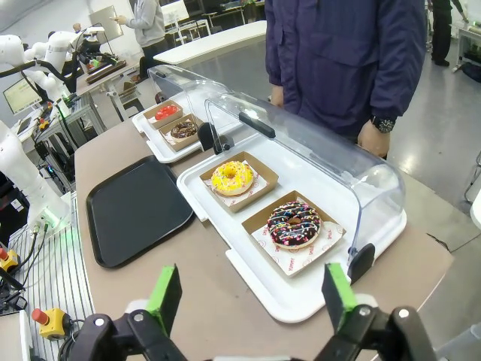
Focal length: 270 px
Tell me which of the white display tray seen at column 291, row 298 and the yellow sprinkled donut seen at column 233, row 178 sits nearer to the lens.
white display tray

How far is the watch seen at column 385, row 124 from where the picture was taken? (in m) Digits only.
0.603

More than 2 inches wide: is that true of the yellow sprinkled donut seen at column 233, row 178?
yes

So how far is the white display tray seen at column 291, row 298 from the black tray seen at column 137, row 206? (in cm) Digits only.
44.1

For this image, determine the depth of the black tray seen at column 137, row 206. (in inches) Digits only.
25.5

